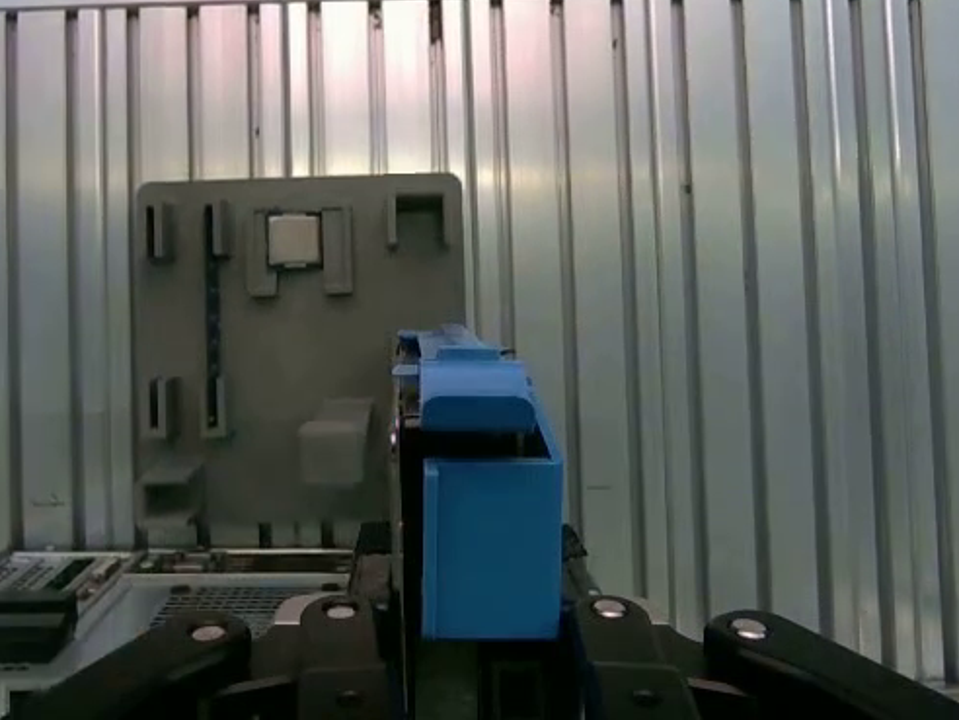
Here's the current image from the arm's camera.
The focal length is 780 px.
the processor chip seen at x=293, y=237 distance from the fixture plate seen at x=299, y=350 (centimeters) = 7
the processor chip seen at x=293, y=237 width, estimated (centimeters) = 3
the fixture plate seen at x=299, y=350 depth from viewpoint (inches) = 19
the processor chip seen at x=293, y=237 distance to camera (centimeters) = 48
